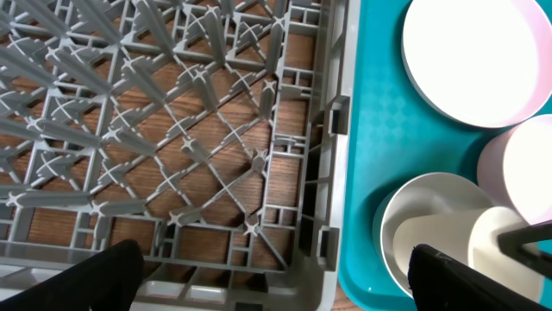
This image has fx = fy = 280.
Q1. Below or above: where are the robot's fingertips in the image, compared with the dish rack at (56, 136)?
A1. below

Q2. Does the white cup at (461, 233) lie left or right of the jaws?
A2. right

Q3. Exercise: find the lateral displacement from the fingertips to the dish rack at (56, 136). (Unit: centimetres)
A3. 16.6 centimetres left

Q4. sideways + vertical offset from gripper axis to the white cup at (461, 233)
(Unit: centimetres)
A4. 13.9 centimetres right and 7.2 centimetres down

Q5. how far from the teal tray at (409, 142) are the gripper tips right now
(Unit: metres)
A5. 0.266 metres

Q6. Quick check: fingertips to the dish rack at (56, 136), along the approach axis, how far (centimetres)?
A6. 12.4 centimetres

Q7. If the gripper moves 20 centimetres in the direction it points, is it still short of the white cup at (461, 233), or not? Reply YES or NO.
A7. NO

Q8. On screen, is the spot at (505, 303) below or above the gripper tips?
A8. below

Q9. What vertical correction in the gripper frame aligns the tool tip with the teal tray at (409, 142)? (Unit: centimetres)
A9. 5.1 centimetres down

